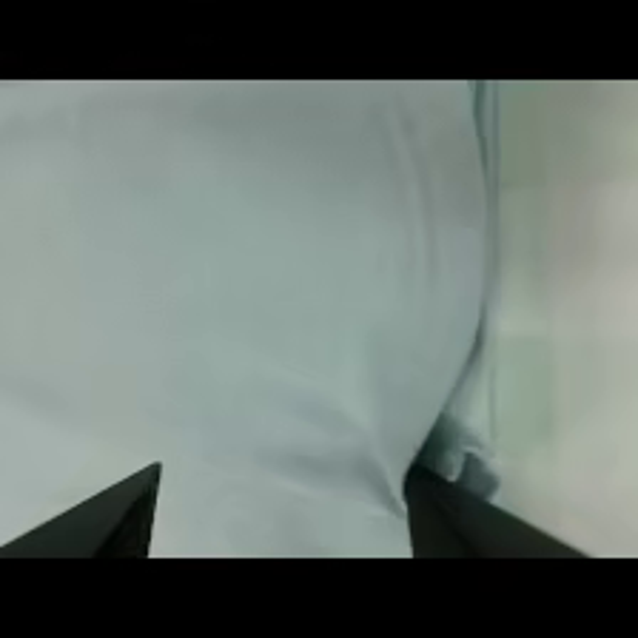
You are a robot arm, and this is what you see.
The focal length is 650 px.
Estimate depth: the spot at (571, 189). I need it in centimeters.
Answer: Somewhere near 16.3cm.
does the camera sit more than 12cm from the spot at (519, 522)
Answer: yes
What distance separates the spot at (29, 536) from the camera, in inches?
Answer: Roughly 5.6in.
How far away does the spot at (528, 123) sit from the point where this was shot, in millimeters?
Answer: Approximately 162mm.
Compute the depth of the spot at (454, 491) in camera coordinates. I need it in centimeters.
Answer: Its depth is about 17.1cm.
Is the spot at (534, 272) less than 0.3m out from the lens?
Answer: yes
